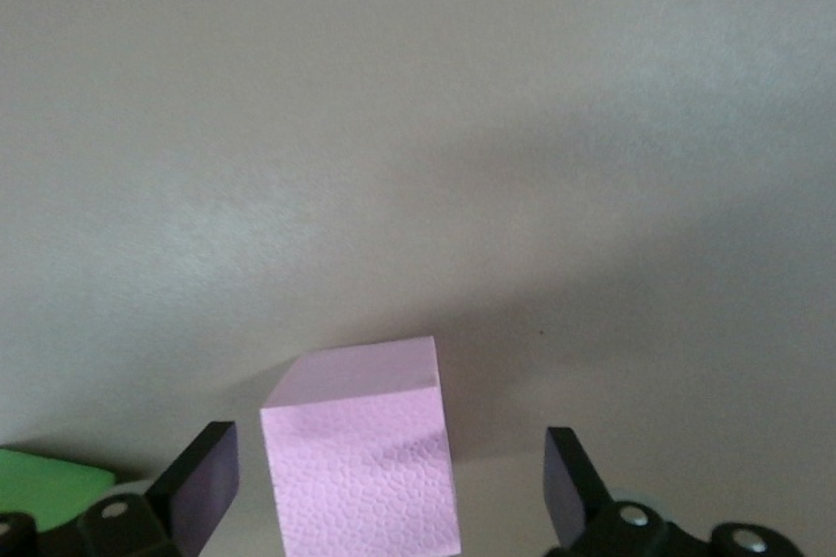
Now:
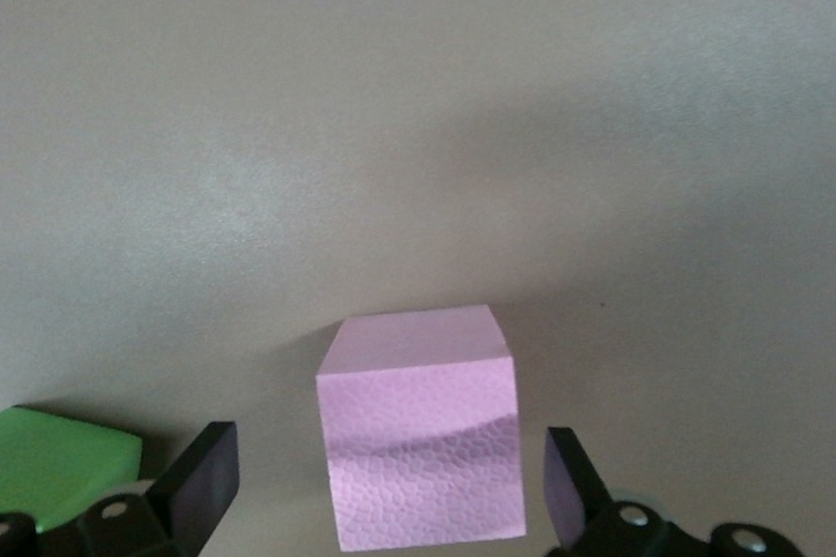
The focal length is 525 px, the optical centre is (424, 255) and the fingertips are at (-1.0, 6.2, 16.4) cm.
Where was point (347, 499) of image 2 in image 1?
[293, 524]
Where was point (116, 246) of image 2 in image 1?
[88, 292]
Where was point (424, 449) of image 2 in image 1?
[362, 474]
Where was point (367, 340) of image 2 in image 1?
[315, 374]
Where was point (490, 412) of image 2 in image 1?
[420, 438]
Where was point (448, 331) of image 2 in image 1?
[390, 363]
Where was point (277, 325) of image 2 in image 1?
[238, 362]
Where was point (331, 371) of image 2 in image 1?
[276, 404]
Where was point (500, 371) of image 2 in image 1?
[428, 400]
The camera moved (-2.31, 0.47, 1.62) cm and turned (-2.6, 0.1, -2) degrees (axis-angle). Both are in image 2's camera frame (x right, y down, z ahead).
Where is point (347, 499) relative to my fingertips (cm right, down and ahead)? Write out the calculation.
Match in image 1: (293, 524)
Lens distortion: small
With the camera's turn undone = (293, 524) rotated by (2.6, -0.1, 2) degrees = (286, 490)
Parallax in x = 286 - 347 = -61 px
Pixels from centre = 286 - 424 = -138 px
Depth = (focal length * move right - pixels from centre * move ahead) / parallax = (525 * (-2.31) - (-138) * 1.62) / (-61) = (-1212.75 - (-223.56)) / (-61) = -989.19 / (-61) = 16.2 cm
Right of the camera = (x - centre x) * depth / focal length = (347 - 424) * 16.2 / 525 = -2.4 cm
Down from the camera = (y - centre y) * depth / focal length = (499 - 255) * 16.2 / 525 = 7.5 cm
From the fingertips = (right, down, depth) - fingertips = (-2.4, 7.5, 16.2) - (-1.0, 6.2, 16.4) = (-1.4, 1.3, -0.2) cm
Between the fingers? maybe
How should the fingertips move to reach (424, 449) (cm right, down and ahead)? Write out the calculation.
Match in image 1: (362, 474)
Lens distortion: small
With the camera's turn undone = (362, 474) rotated by (2.6, -0.1, 2) degrees = (355, 444)
Parallax in x = 355 - 424 = -69 px
Pixels from centre = 355 - 424 = -69 px
Depth = (focal length * move right - pixels from centre * move ahead) / parallax = (525 * (-2.31) - (-69) * 1.62) / (-69) = (-1212.75 - (-111.78)) / (-69) = -1100.97 / (-69) = 16.0 cm
Right of the camera = (x - centre x) * depth / focal length = (424 - 424) * 16.0 / 525 = 0.0 cm
Down from the camera = (y - centre y) * depth / focal length = (449 - 255) * 16.0 / 525 = 5.9 cm
From the fingertips = (right, down, depth) - fingertips = (0.0, 5.9, 16.0) - (-1.0, 6.2, 16.4) = (1.0, -0.3, -0.4) cm
Between the fingers? yes
